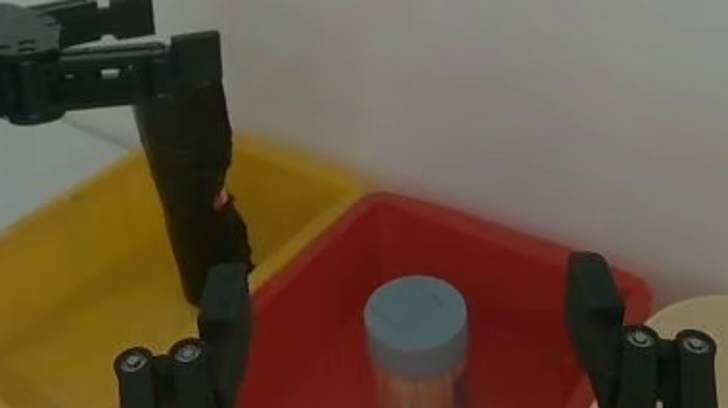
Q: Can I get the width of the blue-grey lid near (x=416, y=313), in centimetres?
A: Approximately 4.6 cm.
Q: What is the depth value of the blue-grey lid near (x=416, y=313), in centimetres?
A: 35.8 cm or so.
